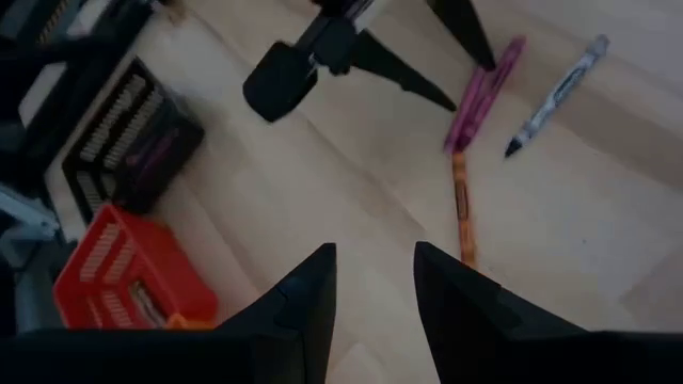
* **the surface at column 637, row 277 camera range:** 193mm
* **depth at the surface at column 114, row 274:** 372mm
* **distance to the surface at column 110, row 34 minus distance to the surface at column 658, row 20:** 251mm
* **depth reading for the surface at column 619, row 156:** 207mm
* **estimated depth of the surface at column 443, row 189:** 250mm
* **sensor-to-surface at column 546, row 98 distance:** 229mm
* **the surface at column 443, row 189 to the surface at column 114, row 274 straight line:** 352mm
